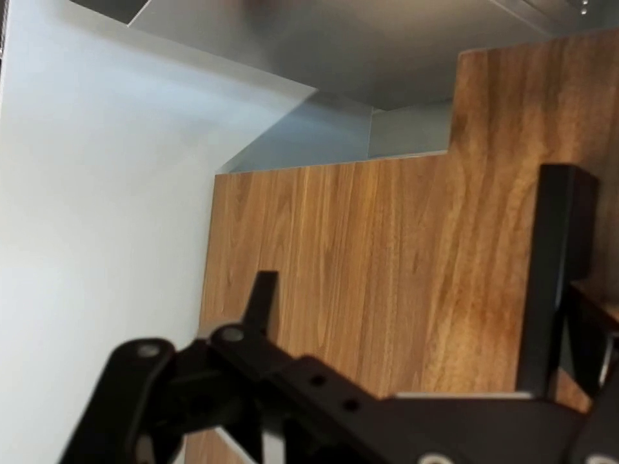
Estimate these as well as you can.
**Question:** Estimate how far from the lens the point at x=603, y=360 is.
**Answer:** 0.120 meters

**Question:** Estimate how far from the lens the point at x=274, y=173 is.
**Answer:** 0.648 meters

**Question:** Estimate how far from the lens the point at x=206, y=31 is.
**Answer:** 0.628 meters

